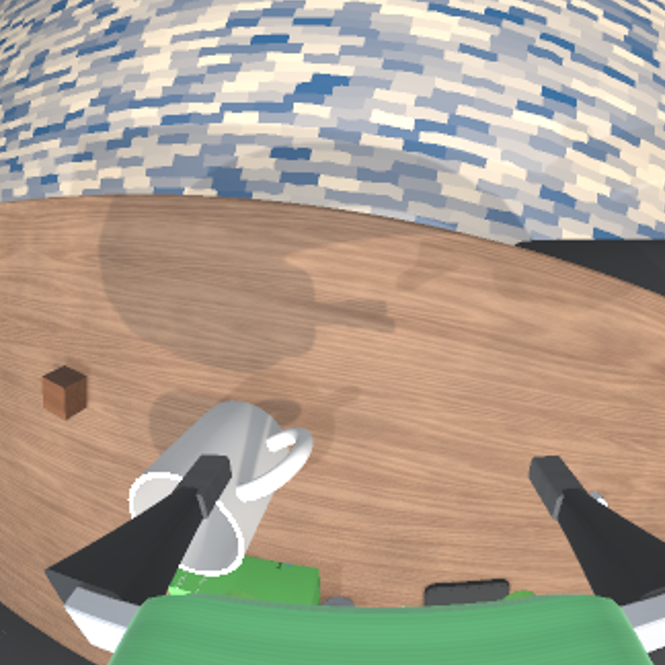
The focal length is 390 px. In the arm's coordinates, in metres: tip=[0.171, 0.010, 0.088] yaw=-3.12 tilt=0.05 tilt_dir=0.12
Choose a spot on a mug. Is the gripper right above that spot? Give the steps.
Mug: at (249, 460)
Spot straight below the gripper: (391, 347)
Error right in the picture ≈ -0.077 m
Error up in the picture ≈ -0.052 m
Picture right, in the arm's axes = (cos(yaw), sin(yaw)) = (cos(-3.12), sin(-3.12)) = (-1.000, -0.022)
Picture up, in the arm's axes = (-sin(yaw), cos(yaw)) = (0.022, -1.000)
Move = error right × picture right + error up × picture up = -0.077 × (-1.000, -0.022) + (-0.052) × (0.022, -1.000) = (0.076, 0.054) m
New position = tip + move = (0.171, 0.010) + (0.076, 0.054) = (0.247, 0.064) m
Distance to move = √(0.076² + 0.054²) = 0.093 m
Lined up (within 0.02 m)? 0.093 ≥ 0.02, so no
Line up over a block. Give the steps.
Block: at (64, 393)
Spot straight below the gripper: (391, 347)
Error right in the picture ≈ -0.249 m
Error up in the picture ≈ -0.028 m
Picture right, in the arm's axes = (cos(yaw), sin(yaw)) = (cos(-3.12), sin(-3.12)) = (-1.000, -0.022)
Picture up, in the arm's axes = (-sin(yaw), cos(yaw)) = (0.022, -1.000)
Move = error right × picture right + error up × picture up = -0.249 × (-1.000, -0.022) + (-0.028) × (0.022, -1.000) = (0.248, 0.033) m
New position = tip + move = (0.171, 0.010) + (0.248, 0.033) = (0.419, 0.043) m
Distance to move = √(0.248² + 0.033²) = 0.250 m
Lined up already (within 0.02 m)? 0.250 ≥ 0.02, so no
